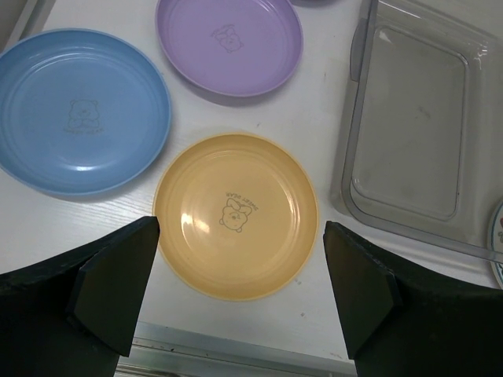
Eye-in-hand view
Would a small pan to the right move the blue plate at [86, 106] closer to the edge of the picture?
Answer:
yes
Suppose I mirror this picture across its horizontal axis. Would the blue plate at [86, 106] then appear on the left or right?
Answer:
left
